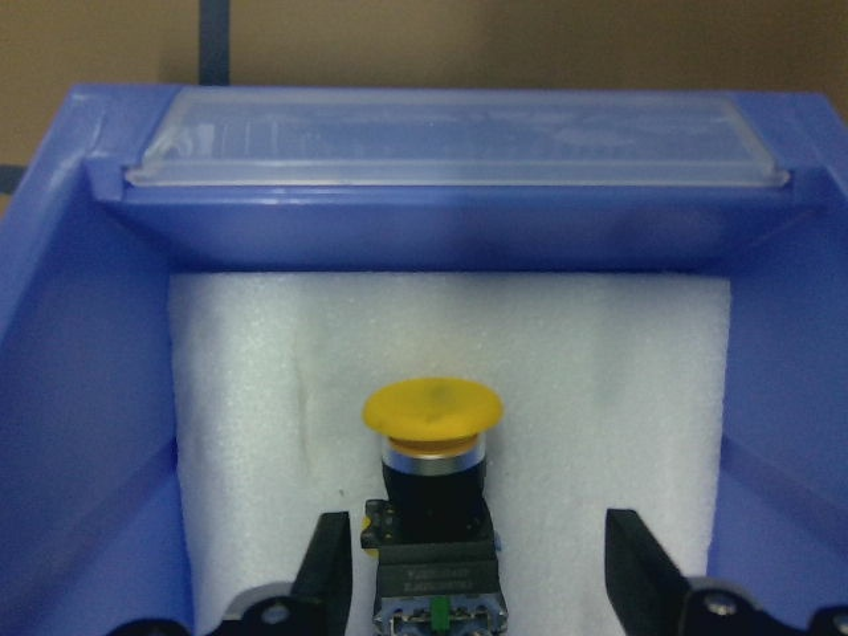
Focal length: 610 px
the yellow button lateral offset from jaws - 1.3 centimetres left
Wrist camera up/down from the gripper's centerline toward the yellow button - Up
end effector advance needed to reach the yellow button - 0.7 centimetres
